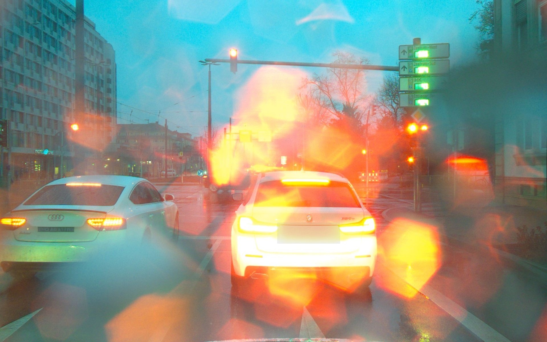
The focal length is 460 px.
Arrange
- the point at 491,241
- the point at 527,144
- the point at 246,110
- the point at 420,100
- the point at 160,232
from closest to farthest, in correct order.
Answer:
1. the point at 160,232
2. the point at 491,241
3. the point at 527,144
4. the point at 420,100
5. the point at 246,110

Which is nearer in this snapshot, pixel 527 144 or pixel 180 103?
pixel 527 144

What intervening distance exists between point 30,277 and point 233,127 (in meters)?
64.6

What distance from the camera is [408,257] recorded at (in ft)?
16.7

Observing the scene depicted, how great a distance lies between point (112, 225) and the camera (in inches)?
228

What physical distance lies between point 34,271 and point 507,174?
17.9 metres

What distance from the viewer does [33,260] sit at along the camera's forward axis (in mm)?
5513

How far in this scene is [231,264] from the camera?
503 centimetres

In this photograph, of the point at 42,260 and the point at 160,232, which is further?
the point at 160,232

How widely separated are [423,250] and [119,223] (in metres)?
3.67

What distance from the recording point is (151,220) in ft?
21.3

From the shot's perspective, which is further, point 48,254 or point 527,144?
point 527,144

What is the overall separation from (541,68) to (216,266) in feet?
50.2

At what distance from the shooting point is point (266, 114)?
2747 inches

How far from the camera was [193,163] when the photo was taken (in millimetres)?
45139

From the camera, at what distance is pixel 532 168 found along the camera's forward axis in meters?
16.8

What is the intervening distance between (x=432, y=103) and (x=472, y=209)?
3949 millimetres

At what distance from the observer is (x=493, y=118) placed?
16.3 meters

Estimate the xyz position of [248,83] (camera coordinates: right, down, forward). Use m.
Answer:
(-4.52, -12.17, 69.14)

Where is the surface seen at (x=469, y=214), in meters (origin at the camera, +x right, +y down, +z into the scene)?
(6.86, 1.58, 16.45)

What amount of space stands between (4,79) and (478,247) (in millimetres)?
73877

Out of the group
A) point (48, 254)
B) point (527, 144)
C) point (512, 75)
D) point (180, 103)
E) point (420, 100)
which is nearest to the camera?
point (48, 254)

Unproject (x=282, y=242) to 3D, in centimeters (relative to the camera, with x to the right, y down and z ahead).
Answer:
(5, 79, 516)
